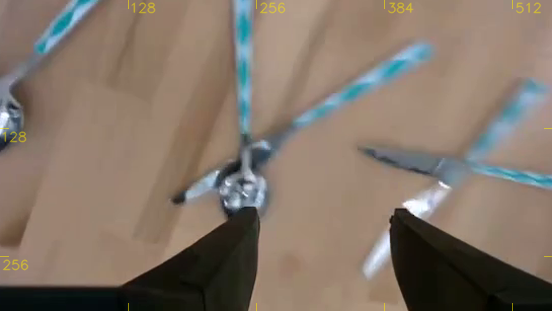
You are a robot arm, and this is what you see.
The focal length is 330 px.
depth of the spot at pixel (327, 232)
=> 27.9 cm
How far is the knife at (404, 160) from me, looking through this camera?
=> 27.7 cm
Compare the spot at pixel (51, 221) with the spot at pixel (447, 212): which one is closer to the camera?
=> the spot at pixel (51, 221)
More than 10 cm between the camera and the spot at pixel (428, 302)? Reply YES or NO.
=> NO
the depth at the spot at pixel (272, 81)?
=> 24.5 cm
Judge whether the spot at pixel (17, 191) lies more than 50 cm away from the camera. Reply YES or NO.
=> NO
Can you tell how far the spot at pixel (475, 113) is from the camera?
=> 28.1 cm
